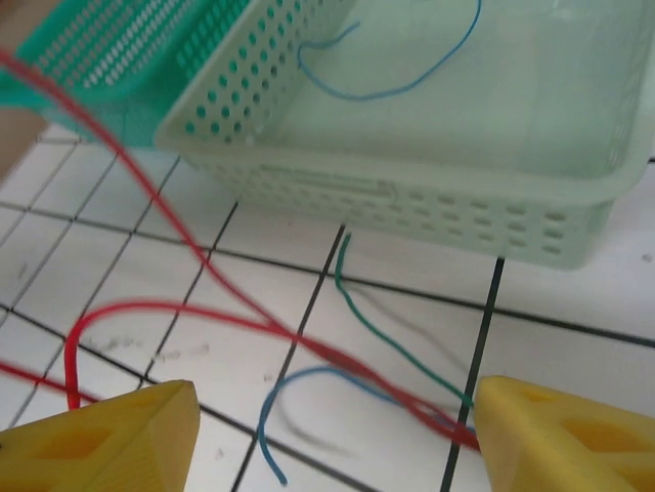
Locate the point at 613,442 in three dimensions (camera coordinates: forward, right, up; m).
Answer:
(0.069, 0.049, -0.033)

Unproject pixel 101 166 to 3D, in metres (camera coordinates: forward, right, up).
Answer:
(0.436, -0.245, 0.091)

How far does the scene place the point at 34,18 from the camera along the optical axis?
0.582 meters

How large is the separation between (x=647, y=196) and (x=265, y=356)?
222 mm

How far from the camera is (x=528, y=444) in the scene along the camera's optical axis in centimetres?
6.9

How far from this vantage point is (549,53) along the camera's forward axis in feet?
0.881

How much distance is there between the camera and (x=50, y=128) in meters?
0.543

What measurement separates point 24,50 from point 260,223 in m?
0.325

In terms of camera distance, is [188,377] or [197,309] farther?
[197,309]

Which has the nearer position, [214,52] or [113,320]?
[214,52]

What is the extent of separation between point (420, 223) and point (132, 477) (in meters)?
0.177

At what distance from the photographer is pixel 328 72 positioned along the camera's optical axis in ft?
1.158

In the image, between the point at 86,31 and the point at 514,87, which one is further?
the point at 86,31

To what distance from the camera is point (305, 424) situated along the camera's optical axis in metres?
0.213

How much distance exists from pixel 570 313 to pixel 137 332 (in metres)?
0.276

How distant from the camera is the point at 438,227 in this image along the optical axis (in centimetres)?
20.9

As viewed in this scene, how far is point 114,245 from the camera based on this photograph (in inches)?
14.06

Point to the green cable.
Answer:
[345, 295]
